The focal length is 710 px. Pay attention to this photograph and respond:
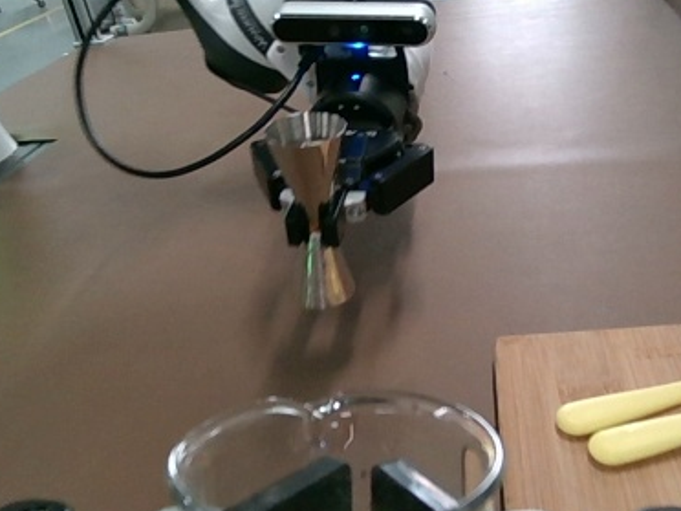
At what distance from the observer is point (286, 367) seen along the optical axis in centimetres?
49.6

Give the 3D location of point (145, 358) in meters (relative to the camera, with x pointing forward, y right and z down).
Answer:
(0.535, -0.140, 0.074)

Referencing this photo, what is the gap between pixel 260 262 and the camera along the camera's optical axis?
2.039ft

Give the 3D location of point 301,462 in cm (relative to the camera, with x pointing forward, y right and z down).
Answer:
(14.7, -0.8, 4.2)

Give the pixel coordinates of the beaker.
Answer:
[335,499]

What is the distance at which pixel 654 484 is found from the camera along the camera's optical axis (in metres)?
0.34

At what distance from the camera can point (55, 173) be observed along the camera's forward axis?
892mm

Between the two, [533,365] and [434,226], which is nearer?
[533,365]

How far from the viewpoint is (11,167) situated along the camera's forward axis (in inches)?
36.59

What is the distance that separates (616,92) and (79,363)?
2.110 ft

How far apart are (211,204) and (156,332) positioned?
0.694 ft

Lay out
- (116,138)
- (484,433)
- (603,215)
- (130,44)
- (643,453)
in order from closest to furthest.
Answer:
1. (484,433)
2. (643,453)
3. (603,215)
4. (116,138)
5. (130,44)

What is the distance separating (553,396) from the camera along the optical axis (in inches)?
15.63

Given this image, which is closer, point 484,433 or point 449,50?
point 484,433

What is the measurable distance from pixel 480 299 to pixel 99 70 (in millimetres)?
1009

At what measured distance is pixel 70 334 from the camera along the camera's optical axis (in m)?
0.58

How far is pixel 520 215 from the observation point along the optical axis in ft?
2.01

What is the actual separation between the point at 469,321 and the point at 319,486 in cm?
37.9
